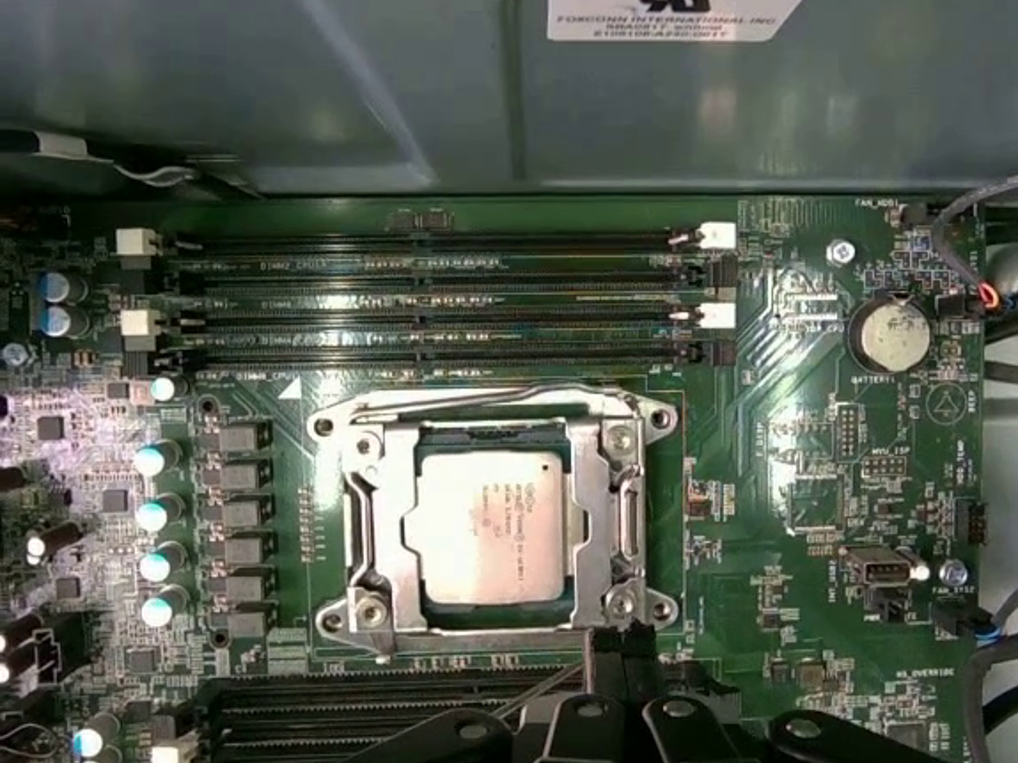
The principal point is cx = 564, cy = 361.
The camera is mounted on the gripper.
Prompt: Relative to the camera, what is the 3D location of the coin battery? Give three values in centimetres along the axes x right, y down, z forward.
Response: (9.0, -0.8, 19.6)

